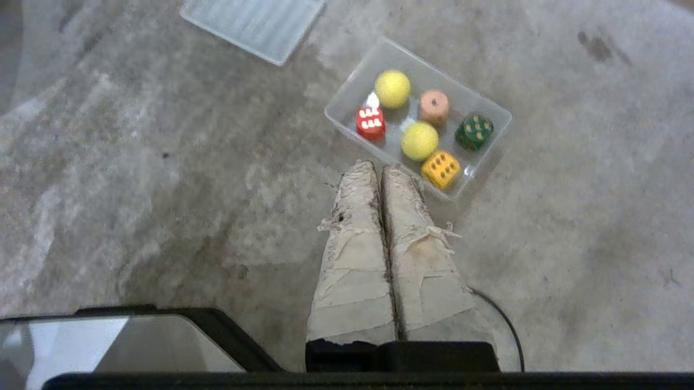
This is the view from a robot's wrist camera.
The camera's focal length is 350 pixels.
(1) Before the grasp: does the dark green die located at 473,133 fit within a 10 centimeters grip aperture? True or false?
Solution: true
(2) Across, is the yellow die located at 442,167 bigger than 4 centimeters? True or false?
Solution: true
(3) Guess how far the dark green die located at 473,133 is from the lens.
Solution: 57.4 centimeters
